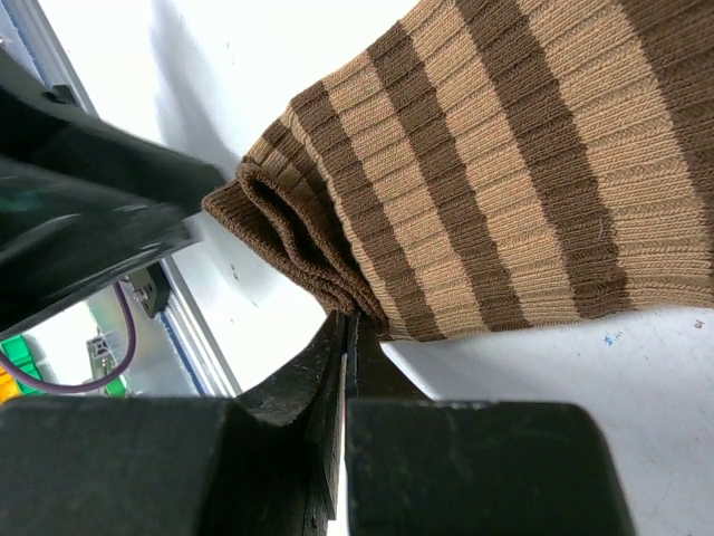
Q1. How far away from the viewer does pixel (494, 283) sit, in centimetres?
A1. about 10.2 cm

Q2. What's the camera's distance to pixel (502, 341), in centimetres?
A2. about 11.1 cm

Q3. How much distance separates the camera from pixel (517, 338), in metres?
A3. about 0.107 m

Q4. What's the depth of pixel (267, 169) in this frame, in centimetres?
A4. about 13.6 cm

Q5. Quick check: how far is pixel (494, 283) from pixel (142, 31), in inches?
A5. about 8.2 in

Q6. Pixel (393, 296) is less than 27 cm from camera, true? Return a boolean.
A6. true

